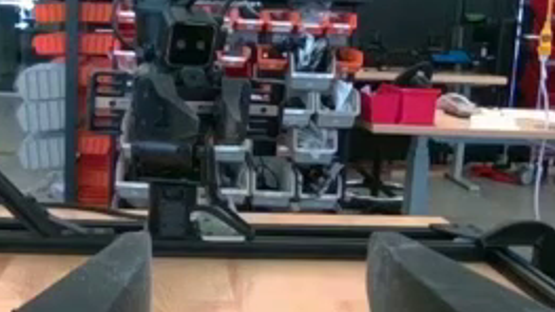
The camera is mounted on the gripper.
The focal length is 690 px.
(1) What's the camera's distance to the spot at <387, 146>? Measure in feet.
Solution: About 8.7 ft
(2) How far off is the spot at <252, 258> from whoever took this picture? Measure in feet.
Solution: About 2.5 ft
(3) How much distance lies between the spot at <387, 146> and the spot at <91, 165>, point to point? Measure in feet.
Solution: About 3.7 ft
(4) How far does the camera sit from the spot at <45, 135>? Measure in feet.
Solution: About 8.4 ft
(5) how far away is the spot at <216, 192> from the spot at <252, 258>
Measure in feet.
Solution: About 0.3 ft
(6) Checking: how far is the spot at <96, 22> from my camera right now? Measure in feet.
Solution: About 8.1 ft
